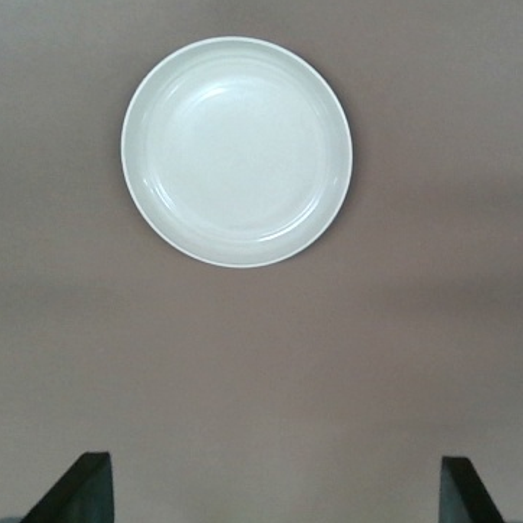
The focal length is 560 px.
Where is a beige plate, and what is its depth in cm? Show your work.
Position in the image: (237, 150)
Edges: (120, 153), (353, 153)
Span in the image = 353 − 120 = 233 px
Physical span ≈ 20.0 cm
Depth = focal length × physical span / span in the image = 560 × 20.0 / 233 = 48.1 cm
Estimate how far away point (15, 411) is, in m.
0.593
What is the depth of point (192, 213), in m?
0.517
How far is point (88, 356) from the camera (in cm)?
57.3
